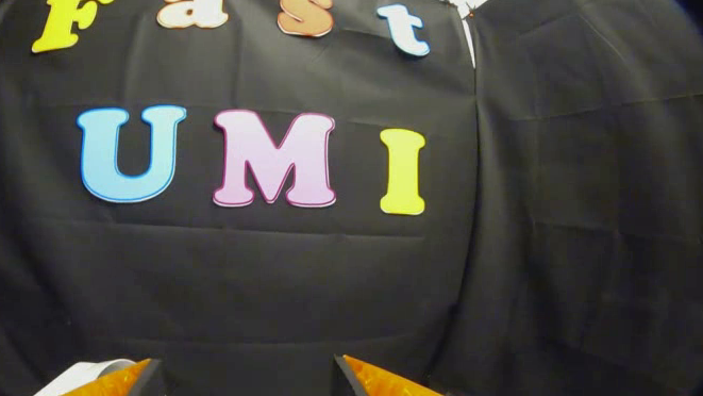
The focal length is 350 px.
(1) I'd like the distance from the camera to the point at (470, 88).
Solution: 124.3 cm
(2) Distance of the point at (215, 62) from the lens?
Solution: 91.1 cm
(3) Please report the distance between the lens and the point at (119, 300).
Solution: 73.4 cm
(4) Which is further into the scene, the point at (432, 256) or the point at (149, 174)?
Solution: The point at (432, 256)
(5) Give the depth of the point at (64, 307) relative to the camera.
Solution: 66.9 cm
